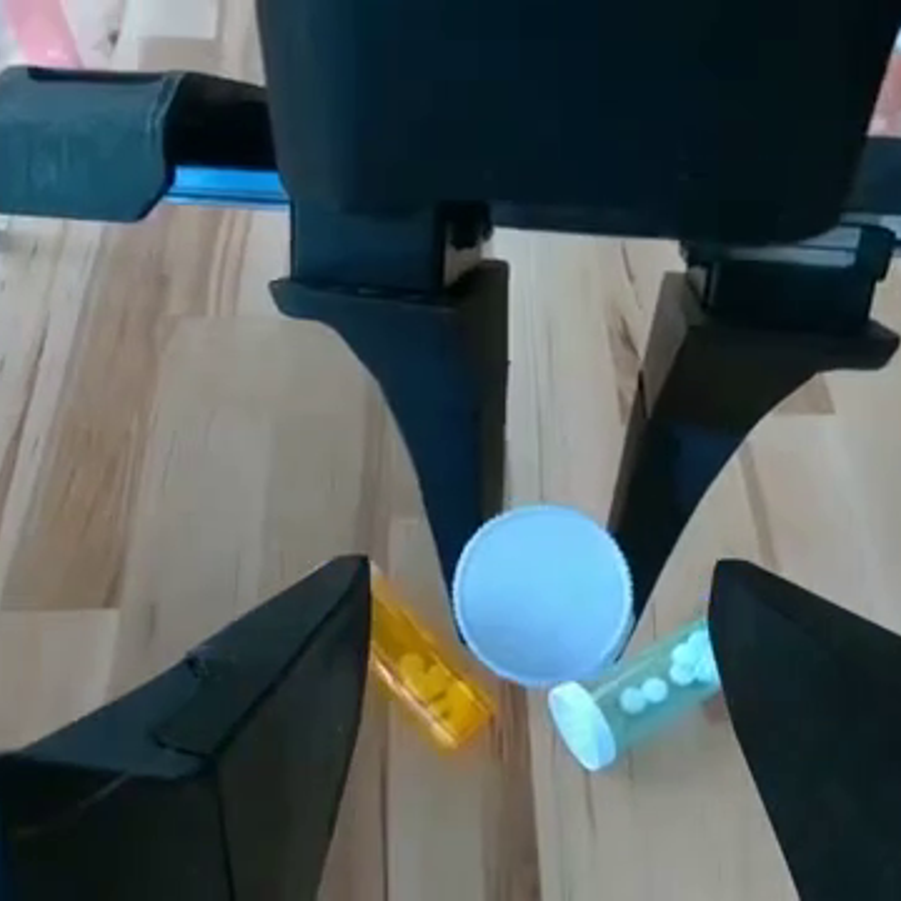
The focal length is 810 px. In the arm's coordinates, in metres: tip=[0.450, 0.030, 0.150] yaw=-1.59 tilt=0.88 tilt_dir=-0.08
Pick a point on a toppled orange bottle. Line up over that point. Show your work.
Toppled orange bottle: at (441, 697)
Spot straight below the gripper: (554, 610)
Offset right in the picture: about -0.014 m
Offset up in the picture: about 0.023 m (as if seen from straight overhead; perspective puts the point's pixel below the landing spot)
Picture right, in the arm's axes = (cos(yaw), sin(yaw)) = (cos(-1.59), sin(-1.59)) = (-0.019, -1.000)
Picture up, in the arm's axes = (-sin(yaw), cos(yaw)) = (1.000, -0.019)
Move = offset right * picture right + offset up * picture up = -0.014 * (-0.019, -1.000) + 0.023 * (1.000, -0.019) = (0.023, 0.014) m
Goal = tip + move = (0.450, 0.030) + (0.023, 0.014) = (0.473, 0.044) m
Distance to move = sqrt(0.023^2 + 0.014^2) = 0.027 m
Lined up already (within 0.02 m)? 0.027 >= 0.02, so no
